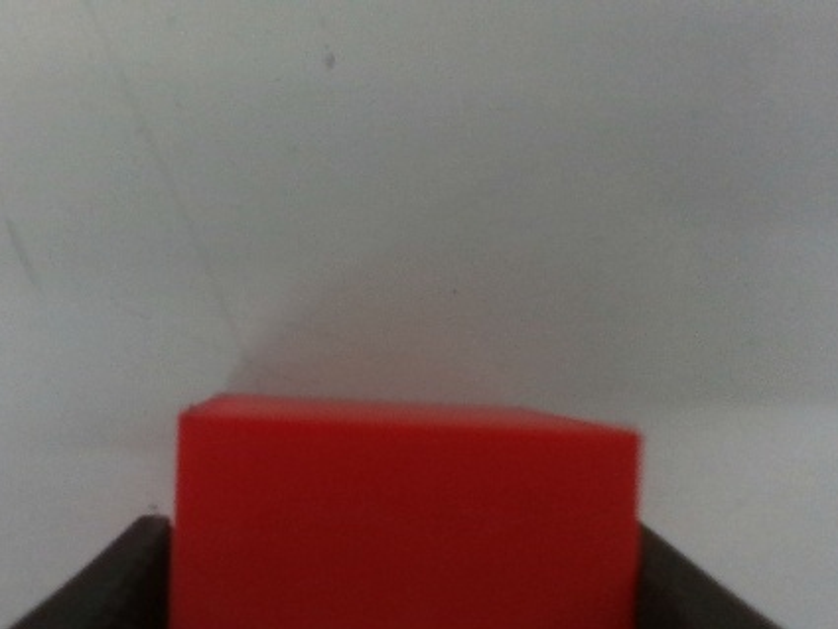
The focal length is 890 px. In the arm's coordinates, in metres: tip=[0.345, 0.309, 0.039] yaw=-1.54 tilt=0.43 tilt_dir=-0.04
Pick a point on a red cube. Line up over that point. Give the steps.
Red cube: pixel (405, 553)
Going straight down, the gripper lands at: (381, 590)
Offset right in the picture: about 0.000 m
Offset up in the picture: about 0.008 m
Picture right, in the arm's axes = (cos(yaw), sin(yaw)) = (cos(-1.54), sin(-1.54)) = (0.031, -1.000)
Picture up, in the arm's axes = (-sin(yaw), cos(yaw)) = (1.000, 0.031)
Move = offset right * picture right + offset up * picture up = 0.000 * (0.031, -1.000) + 0.008 * (1.000, 0.031) = (0.008, 0.000) m
Goal = tip + move = (0.345, 0.309) + (0.008, 0.000) = (0.353, 0.309) m
Length of the move = sqrt(0.008^2 + 0.000^2) = 0.008 m
Lined up already (within 0.02 m)? 0.008 < 0.02, so yes
